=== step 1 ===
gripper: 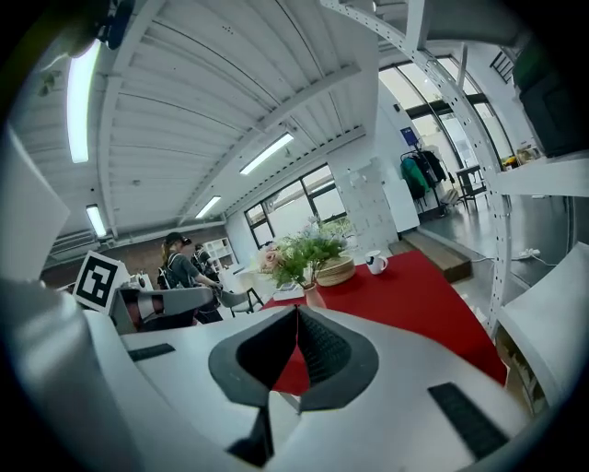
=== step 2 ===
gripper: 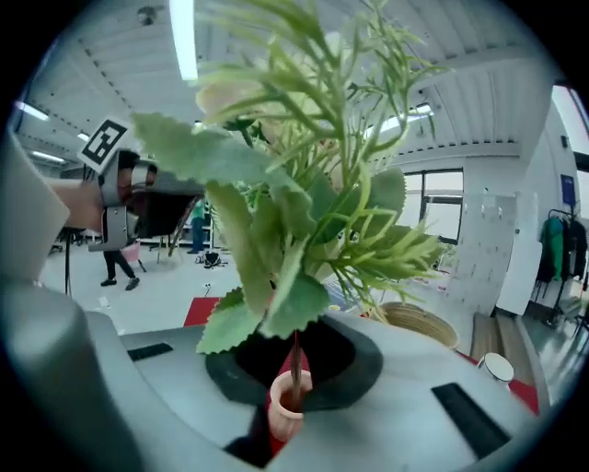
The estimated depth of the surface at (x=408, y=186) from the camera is 2.747 m.
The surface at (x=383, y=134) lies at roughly 2.025 m from the camera.
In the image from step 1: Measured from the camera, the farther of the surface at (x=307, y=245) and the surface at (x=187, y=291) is the surface at (x=307, y=245).
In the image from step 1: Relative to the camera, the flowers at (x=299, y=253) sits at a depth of 0.354 m.
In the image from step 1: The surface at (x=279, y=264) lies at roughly 0.351 m from the camera.
